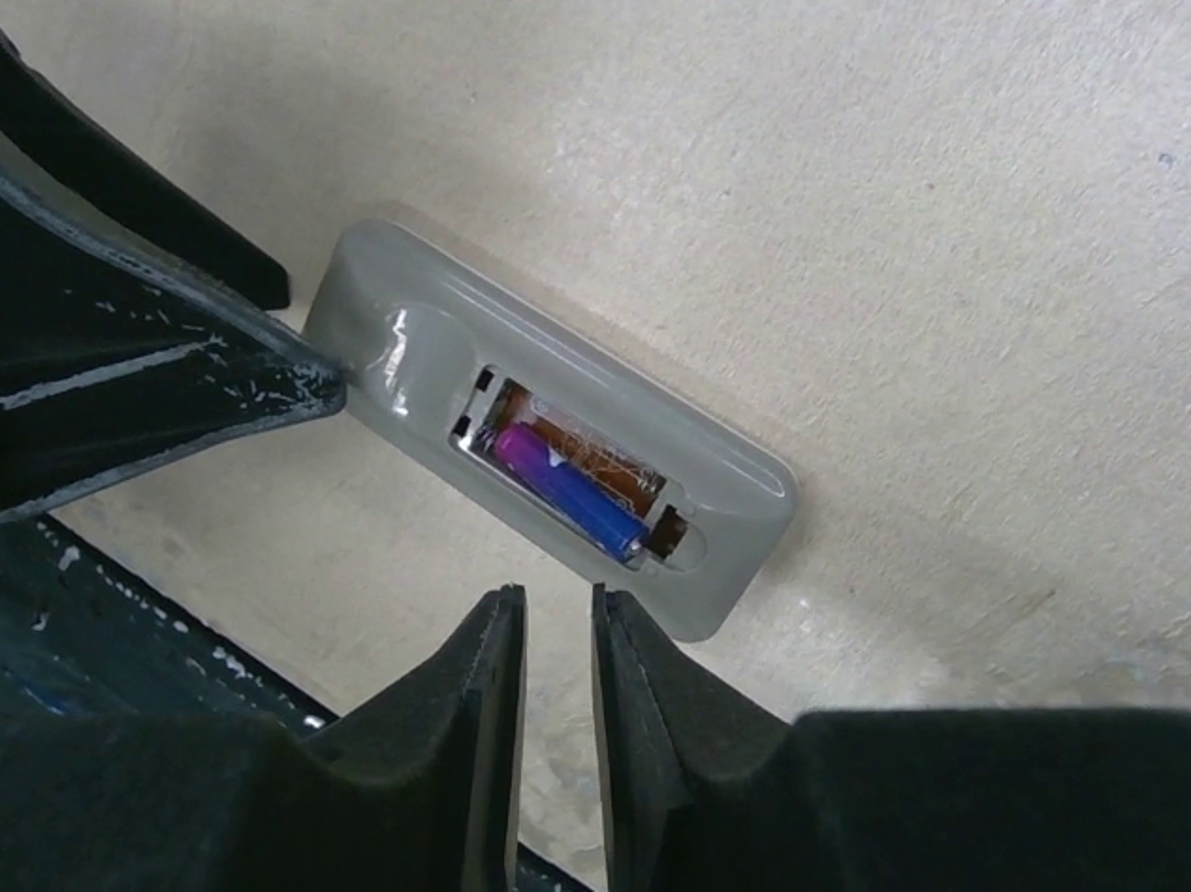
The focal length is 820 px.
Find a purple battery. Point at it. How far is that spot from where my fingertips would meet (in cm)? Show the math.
Where the fingertips would meet: at (559, 597), depth ≈ 14.8 cm
Purple battery: at (535, 463), depth ≈ 19.1 cm
Ahead = object depth − fingertip depth = 19.1 − 14.8 = 4.3 cm
Right of the fingertips ≈ -0.6 cm
Down from the fingertips ≈ -2.3 cm
Straight-line distance = √(ahead² + right² + down²) = √(4.3² + (-0.6)² + (-2.3)²) = 4.9 cm
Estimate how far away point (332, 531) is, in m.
0.24
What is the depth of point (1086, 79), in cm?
16.0
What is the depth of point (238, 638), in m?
0.27
